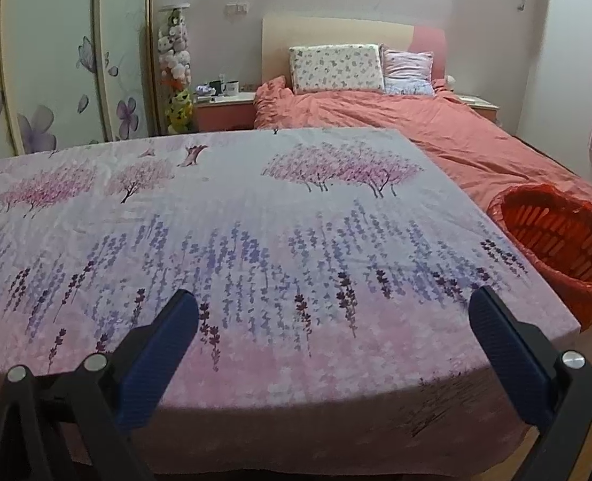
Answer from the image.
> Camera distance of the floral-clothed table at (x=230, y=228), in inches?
14.7 inches
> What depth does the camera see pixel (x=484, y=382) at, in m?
0.230 metres
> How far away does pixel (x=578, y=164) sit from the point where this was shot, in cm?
198.2 centimetres
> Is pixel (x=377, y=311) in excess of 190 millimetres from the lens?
Yes
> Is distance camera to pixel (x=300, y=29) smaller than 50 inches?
No
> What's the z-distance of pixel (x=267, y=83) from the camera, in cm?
205.8 centimetres
